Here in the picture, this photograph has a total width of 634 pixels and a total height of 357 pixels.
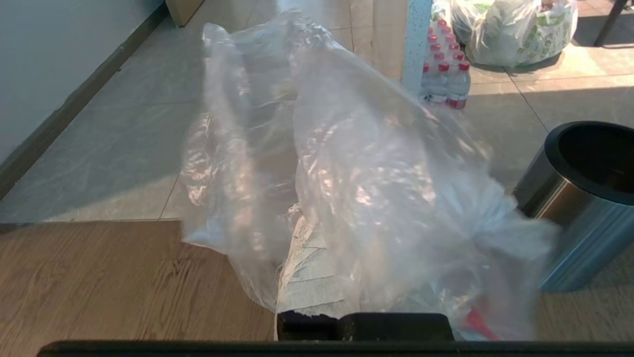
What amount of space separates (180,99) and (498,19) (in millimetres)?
1371

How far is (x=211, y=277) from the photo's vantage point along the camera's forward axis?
811 mm

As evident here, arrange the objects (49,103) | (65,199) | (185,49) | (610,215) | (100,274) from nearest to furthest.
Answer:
(610,215) → (100,274) → (65,199) → (49,103) → (185,49)

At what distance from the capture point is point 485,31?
1.327 meters

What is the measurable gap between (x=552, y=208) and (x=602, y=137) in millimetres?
167

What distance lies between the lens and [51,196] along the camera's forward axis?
1065mm

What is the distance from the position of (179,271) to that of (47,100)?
101.2cm

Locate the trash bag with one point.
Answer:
[346,163]

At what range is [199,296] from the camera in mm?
782

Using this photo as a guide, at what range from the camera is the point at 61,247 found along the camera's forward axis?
91.8 cm

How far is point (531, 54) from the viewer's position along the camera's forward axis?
1283 mm

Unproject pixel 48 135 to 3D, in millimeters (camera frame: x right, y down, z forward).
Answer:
(-1070, -178, 1257)

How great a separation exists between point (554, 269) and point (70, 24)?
6.408ft

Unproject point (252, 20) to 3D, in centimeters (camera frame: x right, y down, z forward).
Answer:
(-40.3, -98.1, 195.4)

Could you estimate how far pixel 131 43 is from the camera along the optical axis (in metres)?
1.773

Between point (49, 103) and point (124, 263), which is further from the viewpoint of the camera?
point (49, 103)

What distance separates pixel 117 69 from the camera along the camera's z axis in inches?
65.25

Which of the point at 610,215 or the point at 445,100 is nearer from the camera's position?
the point at 610,215
